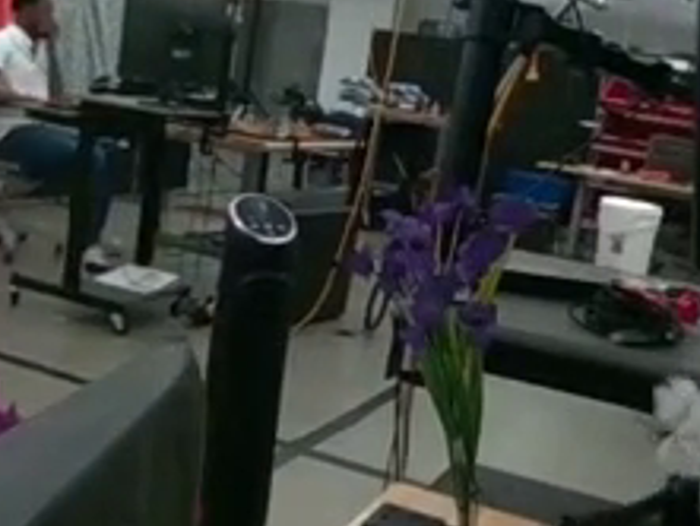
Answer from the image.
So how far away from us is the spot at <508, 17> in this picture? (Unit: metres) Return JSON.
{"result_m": 1.217}

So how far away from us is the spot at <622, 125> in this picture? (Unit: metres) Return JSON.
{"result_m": 5.460}

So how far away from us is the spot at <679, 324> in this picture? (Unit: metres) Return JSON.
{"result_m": 1.258}

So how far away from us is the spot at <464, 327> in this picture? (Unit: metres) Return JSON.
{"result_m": 0.713}

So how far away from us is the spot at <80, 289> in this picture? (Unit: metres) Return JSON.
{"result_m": 4.393}

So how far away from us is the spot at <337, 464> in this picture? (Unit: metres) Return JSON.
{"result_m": 3.261}

